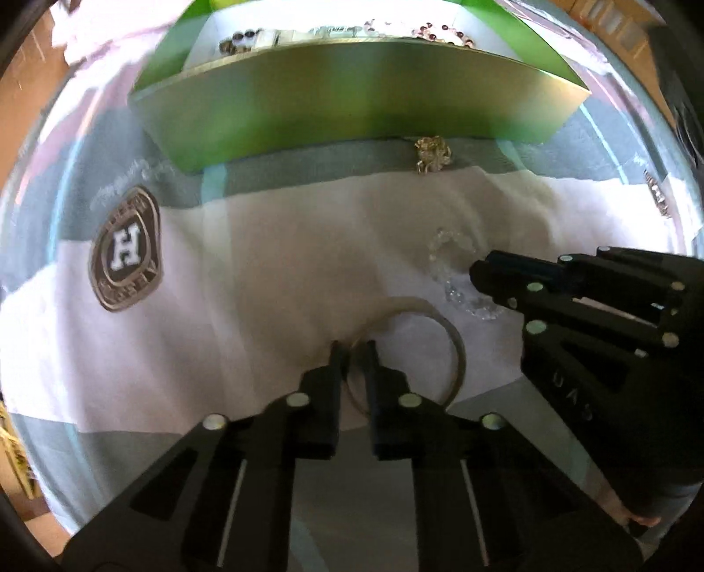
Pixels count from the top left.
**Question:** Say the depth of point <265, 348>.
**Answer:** 4.8 inches.

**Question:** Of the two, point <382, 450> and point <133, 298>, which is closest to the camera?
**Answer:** Point <382, 450>.

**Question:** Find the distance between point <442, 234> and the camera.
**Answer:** 5.4 inches.

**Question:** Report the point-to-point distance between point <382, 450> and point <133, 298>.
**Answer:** 5.9 inches.

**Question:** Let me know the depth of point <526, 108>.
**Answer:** 4.8 inches.

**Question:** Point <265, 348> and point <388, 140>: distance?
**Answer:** 5.3 inches.

